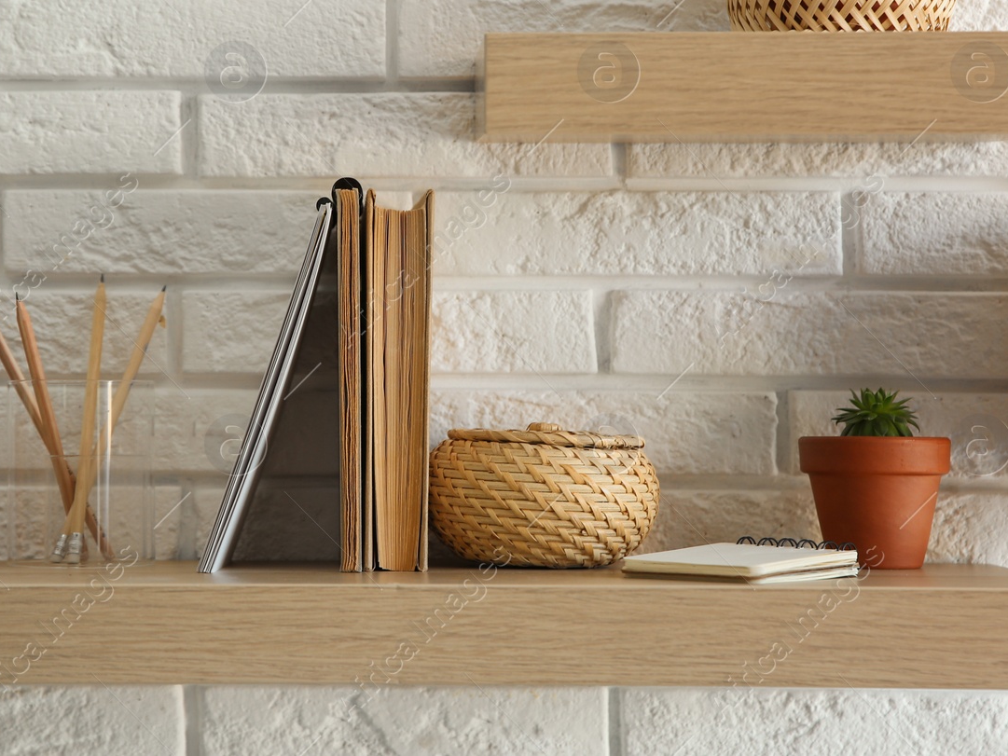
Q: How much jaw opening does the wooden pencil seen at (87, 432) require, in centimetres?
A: 0.8 centimetres
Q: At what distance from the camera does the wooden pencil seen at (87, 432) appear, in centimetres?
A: 115.1 centimetres
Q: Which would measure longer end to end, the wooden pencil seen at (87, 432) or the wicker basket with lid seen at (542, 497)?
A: The wooden pencil
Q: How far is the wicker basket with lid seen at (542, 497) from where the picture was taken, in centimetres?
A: 112.1 centimetres
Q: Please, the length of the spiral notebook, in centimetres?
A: 13.8 centimetres
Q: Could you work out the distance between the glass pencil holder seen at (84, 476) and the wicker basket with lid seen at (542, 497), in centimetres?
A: 28.8 centimetres
